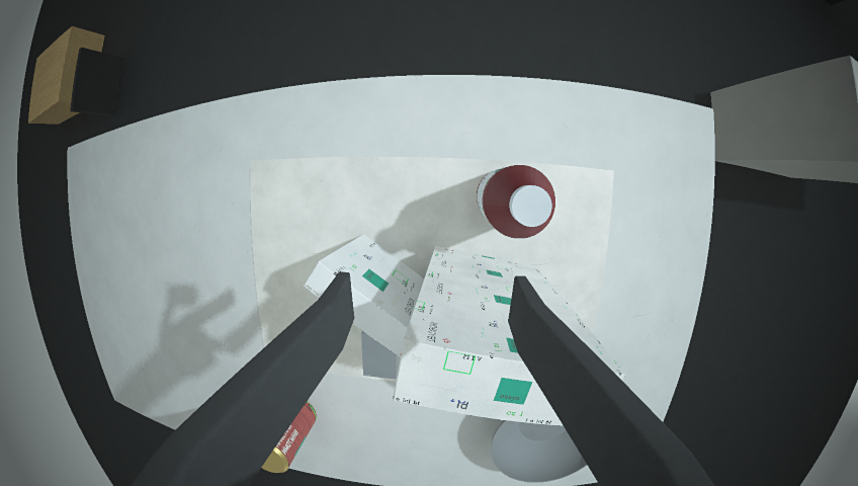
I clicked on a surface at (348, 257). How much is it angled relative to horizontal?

90°.

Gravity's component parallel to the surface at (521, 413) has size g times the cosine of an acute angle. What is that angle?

90°.

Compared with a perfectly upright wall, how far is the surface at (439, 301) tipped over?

0°.

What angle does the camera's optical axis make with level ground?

78°.

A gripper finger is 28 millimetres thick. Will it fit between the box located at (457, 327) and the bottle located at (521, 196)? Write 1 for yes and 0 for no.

1

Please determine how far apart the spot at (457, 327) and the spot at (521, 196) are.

106 millimetres.

